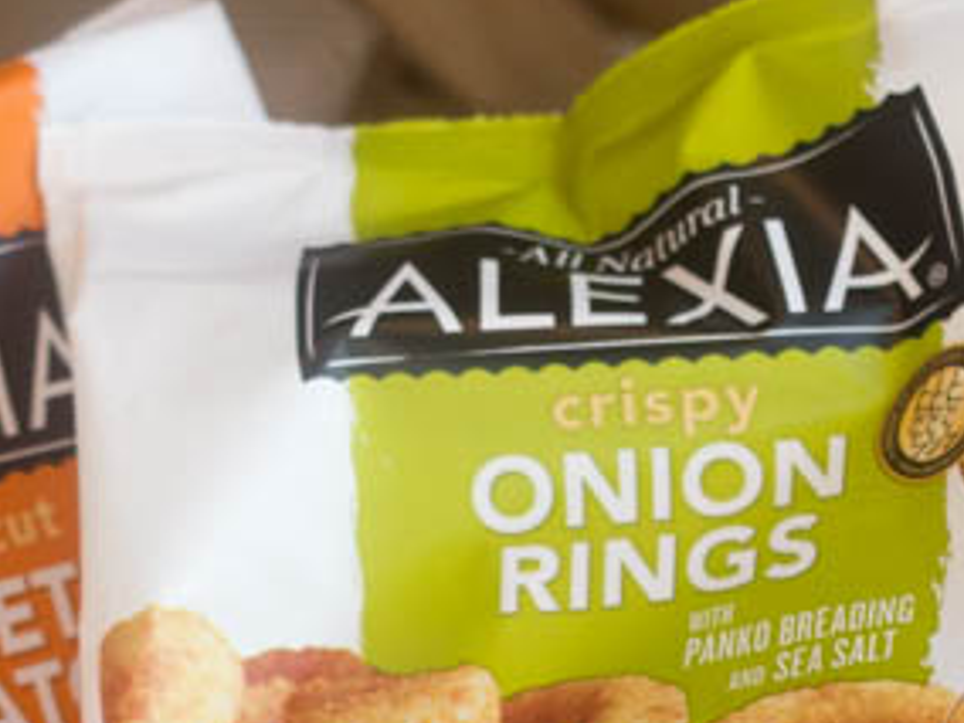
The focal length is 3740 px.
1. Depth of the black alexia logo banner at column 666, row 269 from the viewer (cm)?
approx. 65.6 cm
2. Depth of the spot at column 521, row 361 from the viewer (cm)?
approx. 65.5 cm
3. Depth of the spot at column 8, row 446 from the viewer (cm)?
approx. 68.9 cm
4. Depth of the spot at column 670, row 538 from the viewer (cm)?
approx. 65.2 cm
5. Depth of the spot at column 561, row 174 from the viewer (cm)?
approx. 68.2 cm
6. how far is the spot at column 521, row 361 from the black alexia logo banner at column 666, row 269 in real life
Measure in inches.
approx. 1.2 in
